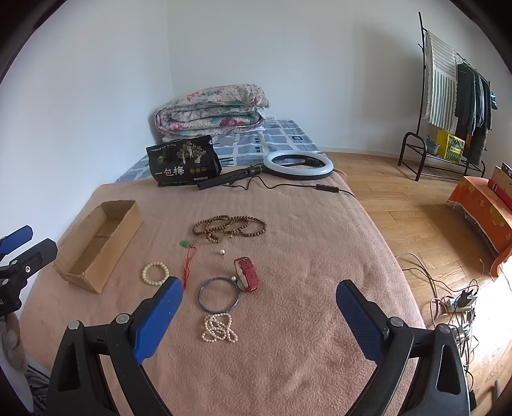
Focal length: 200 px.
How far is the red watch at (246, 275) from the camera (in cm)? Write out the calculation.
Actual span ≈ 5.5 cm
Edges: (243, 256), (249, 291)
Span in pixels = √((249 - 243)² + (291 - 256)²) = 36 px
Distance = focal length · actual span / span in pixels = 200 · 5.5 / 36 = 30.6 cm
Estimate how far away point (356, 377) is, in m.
0.182
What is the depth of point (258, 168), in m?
0.641
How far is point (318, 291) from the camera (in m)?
0.300
